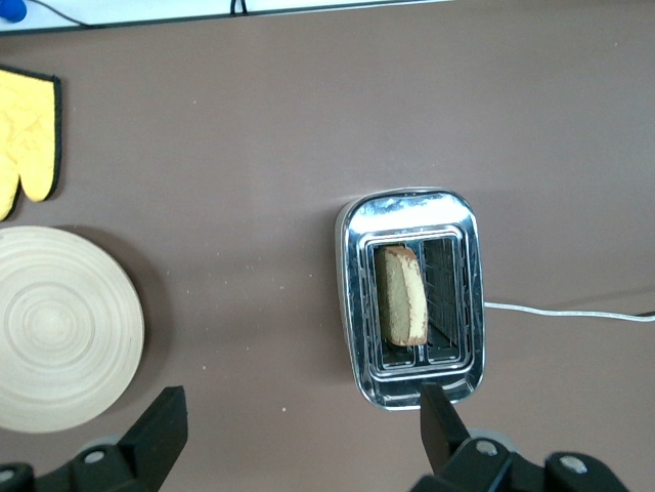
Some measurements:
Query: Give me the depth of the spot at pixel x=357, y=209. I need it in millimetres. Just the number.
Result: 429
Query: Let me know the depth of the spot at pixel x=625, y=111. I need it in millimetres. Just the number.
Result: 609
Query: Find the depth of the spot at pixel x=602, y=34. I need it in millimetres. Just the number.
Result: 599
